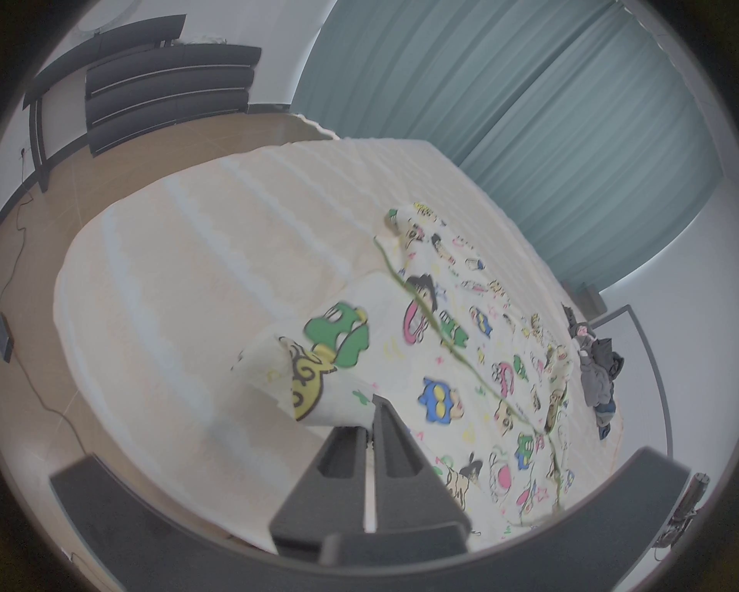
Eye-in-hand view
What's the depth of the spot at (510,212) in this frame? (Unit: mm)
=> 1240 mm
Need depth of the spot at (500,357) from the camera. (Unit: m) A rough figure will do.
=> 0.24 m
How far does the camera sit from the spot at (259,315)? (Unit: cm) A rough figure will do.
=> 13 cm
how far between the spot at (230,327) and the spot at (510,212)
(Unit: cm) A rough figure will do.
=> 175 cm
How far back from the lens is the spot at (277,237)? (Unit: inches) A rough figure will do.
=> 7 in
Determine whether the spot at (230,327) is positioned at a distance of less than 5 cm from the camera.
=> No
